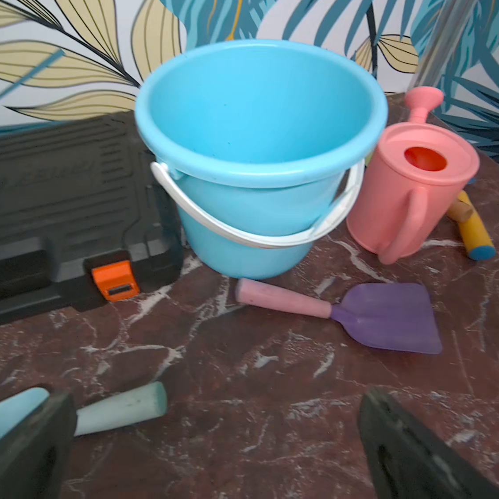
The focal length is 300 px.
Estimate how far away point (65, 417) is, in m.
0.090
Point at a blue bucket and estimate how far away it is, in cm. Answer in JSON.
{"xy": [260, 116], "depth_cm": 37.8}
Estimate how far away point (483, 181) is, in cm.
44.9
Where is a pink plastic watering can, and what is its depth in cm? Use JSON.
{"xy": [425, 162], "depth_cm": 32.3}
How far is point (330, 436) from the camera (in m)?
0.264
